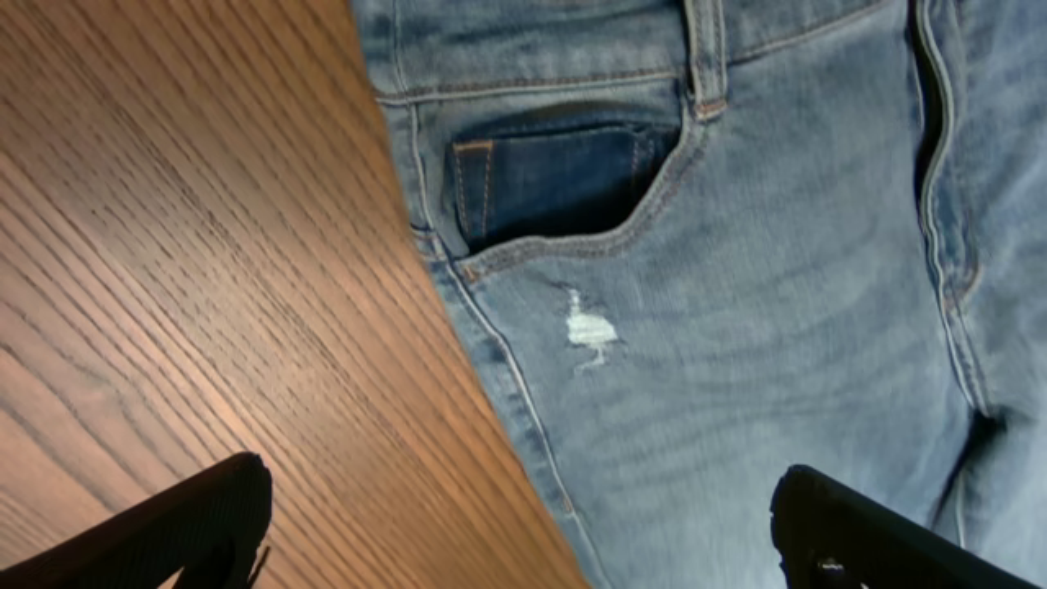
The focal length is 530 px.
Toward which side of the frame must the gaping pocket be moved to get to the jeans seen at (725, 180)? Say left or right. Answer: right
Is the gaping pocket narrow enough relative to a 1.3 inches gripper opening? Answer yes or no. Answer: No
